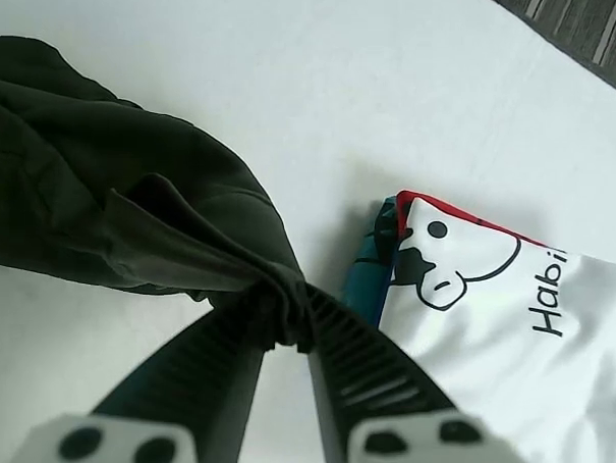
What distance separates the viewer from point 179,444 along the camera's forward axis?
2.87 inches

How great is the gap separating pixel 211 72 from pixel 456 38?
18.9cm

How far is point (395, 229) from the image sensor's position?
0.988 ft

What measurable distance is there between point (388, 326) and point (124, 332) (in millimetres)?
162

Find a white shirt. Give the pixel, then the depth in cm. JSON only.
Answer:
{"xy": [506, 319], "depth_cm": 25.3}

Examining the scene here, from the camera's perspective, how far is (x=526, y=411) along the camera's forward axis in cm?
24.2

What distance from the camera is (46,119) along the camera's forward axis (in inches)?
9.86

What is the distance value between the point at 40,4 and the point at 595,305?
0.388 metres

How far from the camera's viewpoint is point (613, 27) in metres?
1.288

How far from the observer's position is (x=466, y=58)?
0.352m

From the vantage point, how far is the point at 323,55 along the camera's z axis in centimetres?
33.0

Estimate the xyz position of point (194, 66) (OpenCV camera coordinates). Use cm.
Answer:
(-7.7, -11.1, 31.2)

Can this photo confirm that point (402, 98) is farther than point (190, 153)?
Yes

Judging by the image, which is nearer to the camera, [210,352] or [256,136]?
[210,352]

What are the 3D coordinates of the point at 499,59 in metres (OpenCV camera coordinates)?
(0.150, -0.134, 0.358)

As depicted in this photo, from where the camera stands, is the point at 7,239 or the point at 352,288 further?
the point at 352,288

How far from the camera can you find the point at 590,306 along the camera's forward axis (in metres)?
0.264

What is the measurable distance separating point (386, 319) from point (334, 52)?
0.196m
